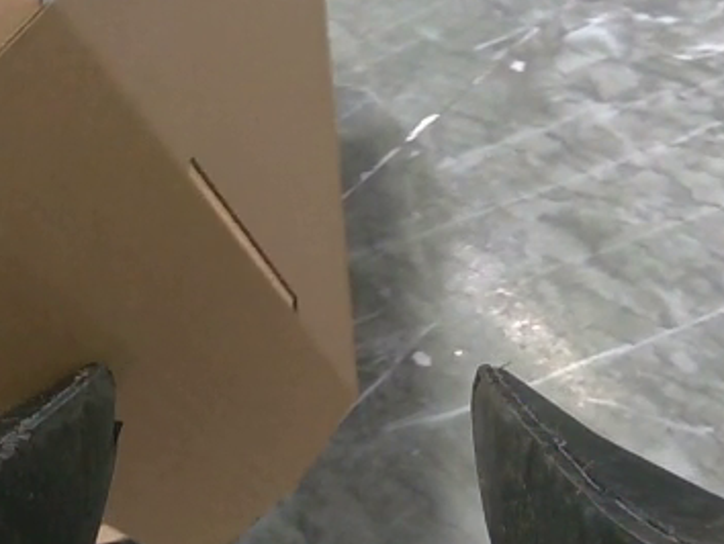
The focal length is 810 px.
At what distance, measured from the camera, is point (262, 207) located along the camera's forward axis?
178mm

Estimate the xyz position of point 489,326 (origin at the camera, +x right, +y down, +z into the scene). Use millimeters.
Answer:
(51, 22, 328)

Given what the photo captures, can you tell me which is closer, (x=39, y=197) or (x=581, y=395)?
(x=39, y=197)

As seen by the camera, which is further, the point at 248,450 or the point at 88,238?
the point at 248,450

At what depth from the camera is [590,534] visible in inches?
3.33

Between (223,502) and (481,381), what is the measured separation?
91 mm

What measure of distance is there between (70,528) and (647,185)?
0.906 ft

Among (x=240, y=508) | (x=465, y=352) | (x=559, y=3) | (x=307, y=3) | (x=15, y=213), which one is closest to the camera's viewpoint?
(x=15, y=213)

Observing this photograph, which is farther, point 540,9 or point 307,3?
point 540,9

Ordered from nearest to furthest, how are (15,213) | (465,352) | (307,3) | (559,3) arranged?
(15,213) < (307,3) < (465,352) < (559,3)

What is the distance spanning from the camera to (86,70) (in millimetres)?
123

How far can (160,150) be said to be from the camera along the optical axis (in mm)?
138

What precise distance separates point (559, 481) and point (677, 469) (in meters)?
0.22

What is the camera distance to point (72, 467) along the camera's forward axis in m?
0.12

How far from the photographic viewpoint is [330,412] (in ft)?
0.66

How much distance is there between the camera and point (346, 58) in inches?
15.80

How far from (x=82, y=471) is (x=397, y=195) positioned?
25.6 cm

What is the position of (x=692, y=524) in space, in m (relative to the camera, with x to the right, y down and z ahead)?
(0.031, 0.024, 0.078)

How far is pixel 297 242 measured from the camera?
19.6cm

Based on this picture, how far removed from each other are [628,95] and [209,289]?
25.1cm

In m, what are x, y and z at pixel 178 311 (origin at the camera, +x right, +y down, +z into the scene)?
(-0.037, 0.008, 0.158)

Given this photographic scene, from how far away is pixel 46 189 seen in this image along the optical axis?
0.13 m

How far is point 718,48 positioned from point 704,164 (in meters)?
0.06
